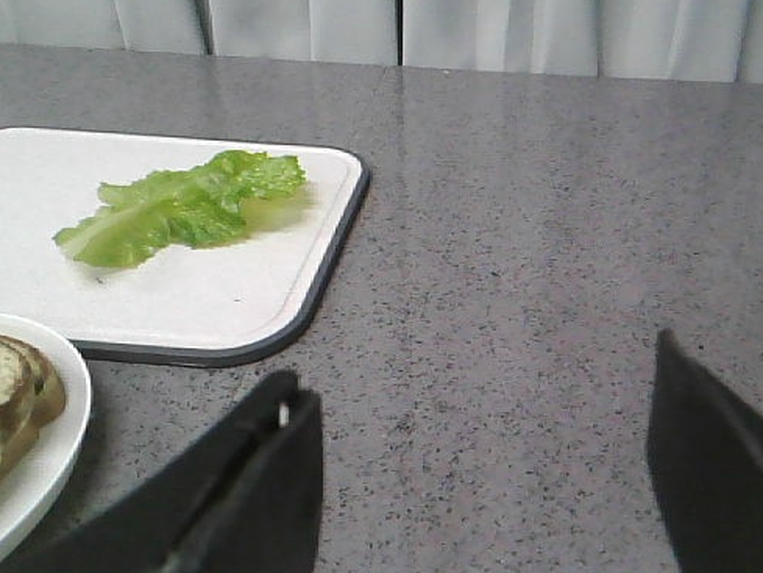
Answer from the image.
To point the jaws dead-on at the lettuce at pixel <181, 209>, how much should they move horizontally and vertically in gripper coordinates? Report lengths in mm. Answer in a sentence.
The in-plane displacement from the gripper axis to the lettuce at pixel <181, 209> amounts to 186 millimetres to the left and 100 millimetres down.
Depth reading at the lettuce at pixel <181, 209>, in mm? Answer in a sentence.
The lettuce at pixel <181, 209> has a depth from the camera of 488 millimetres.
